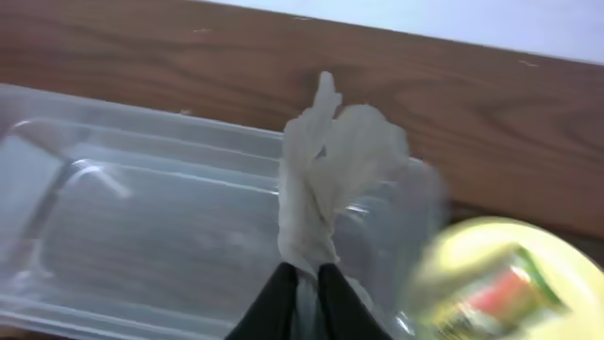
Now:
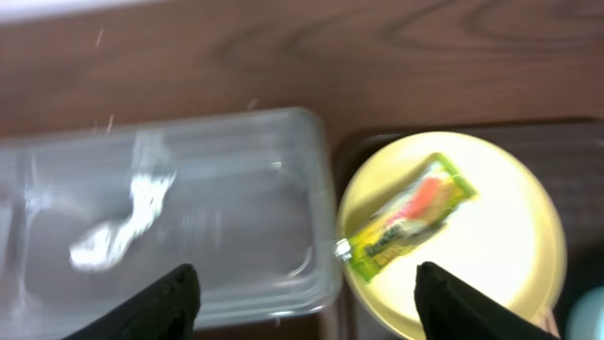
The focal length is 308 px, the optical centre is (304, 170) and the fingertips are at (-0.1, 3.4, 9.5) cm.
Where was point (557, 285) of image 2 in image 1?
out of view
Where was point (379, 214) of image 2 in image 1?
[452, 298]
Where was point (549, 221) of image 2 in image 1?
out of view
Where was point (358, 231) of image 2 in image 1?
[427, 309]
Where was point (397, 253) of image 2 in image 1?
out of view
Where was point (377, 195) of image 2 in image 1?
[452, 274]
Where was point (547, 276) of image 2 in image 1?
out of view
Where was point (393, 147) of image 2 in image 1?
[482, 227]
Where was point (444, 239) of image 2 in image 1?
out of view
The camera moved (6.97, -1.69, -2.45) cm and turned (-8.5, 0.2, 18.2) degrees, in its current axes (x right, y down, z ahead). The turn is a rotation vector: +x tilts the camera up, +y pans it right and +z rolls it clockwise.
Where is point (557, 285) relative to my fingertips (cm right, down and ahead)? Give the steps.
In image 1: out of view, so can't triangulate
Depth ~ 24.7 cm
Right of the camera ~ 20.6 cm
Down from the camera ~ 9.4 cm
From the fingertips = (right, down, depth) - fingertips = (20.6, 9.4, 24.7) - (-0.1, 3.4, 9.5) = (20.7, 6.0, 15.2) cm
Would closing now pinch that exact spot? no
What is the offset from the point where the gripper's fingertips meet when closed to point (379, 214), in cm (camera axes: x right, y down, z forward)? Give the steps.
In image 1: (452, 298)
Lens distortion: small
Without the rotation = (452, 298) rotated by (8.5, -0.2, -18.2) degrees = (470, 198)
Disparity in x = 470 - 379 = 91 px
Pixels from centre = 470 - 304 = 166 px
Depth = (focal length * move right - pixels from centre * move ahead) / disparity = (308 * 6.97 - 166 * (-2.45)) / 91 = (2146.76 - (-406.7)) / 91 = 2553.46 / 91 = 28.1 cm
Right of the camera = (x - centre x) * depth / focal length = (379 - 304) * 28.1 / 308 = 6.8 cm
Down from the camera = (y - centre y) * depth / focal length = (214 - 170) * 28.1 / 308 = 4.0 cm
From the fingertips = (right, down, depth) - fingertips = (6.8, 4.0, 28.1) - (-0.1, 3.4, 9.5) = (6.9, 0.6, 18.6) cm
Would closing now pinch that exact spot? no
